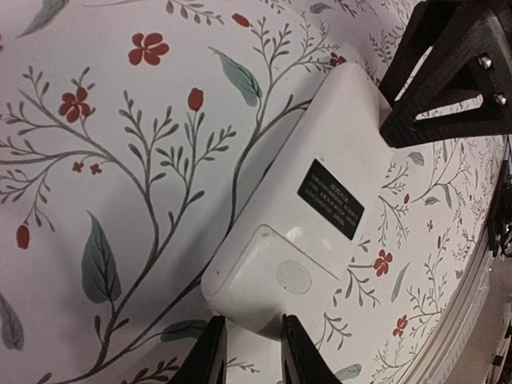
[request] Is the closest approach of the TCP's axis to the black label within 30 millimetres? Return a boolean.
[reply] false
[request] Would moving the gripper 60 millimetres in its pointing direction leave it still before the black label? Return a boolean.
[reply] false
